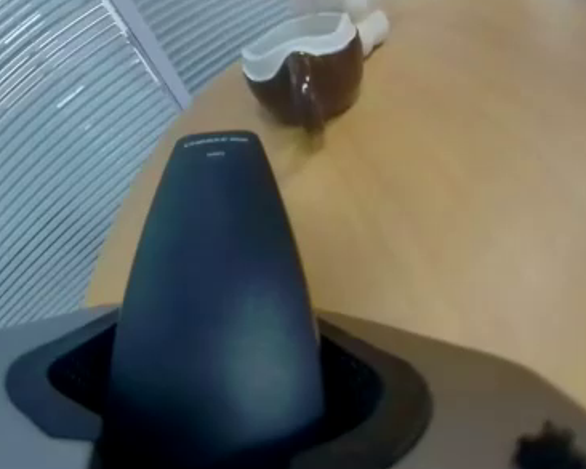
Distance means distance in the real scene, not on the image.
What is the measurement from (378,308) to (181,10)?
585mm

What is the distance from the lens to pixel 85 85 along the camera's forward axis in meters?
0.284

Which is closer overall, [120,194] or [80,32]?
[80,32]

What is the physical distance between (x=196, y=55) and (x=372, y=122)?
0.457m

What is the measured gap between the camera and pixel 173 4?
0.306 meters

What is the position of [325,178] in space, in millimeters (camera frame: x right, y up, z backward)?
(23, 36, -163)

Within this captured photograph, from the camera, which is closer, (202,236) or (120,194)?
(202,236)

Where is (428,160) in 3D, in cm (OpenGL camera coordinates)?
(8.6, 4.2, -14.7)

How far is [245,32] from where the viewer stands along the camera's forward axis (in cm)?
45.4

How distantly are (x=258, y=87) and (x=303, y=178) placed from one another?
0.080m

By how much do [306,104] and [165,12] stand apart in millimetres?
470

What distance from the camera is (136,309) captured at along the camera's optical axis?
0.212 ft

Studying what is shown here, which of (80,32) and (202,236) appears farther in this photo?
(80,32)

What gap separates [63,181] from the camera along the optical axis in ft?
1.103

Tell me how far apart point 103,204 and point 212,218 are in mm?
513

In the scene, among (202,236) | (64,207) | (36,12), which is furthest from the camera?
(64,207)

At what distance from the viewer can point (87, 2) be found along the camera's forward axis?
199 millimetres

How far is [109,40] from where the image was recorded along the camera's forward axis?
0.888 ft

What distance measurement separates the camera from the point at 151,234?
0.080m

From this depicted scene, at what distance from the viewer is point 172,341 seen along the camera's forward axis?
0.201ft

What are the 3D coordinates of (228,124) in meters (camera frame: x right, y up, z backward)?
(-0.066, 0.120, -0.238)

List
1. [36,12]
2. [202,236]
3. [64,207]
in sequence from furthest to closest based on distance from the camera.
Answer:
[64,207] > [36,12] > [202,236]

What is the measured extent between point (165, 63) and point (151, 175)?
0.323 metres
